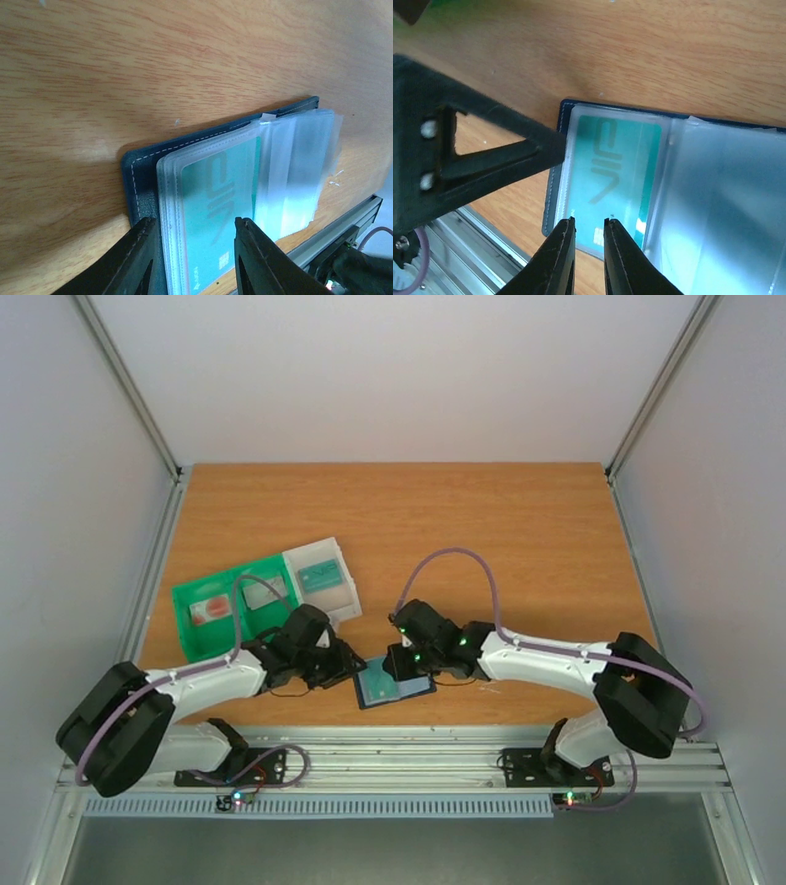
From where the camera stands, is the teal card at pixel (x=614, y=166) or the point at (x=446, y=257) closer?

The teal card at pixel (x=614, y=166).

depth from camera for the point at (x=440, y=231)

Approx. 0.249 metres.

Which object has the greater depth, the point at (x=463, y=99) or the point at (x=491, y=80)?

The point at (x=491, y=80).

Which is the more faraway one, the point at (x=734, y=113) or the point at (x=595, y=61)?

The point at (x=595, y=61).

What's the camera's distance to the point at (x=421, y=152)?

Approx. 0.093 metres.

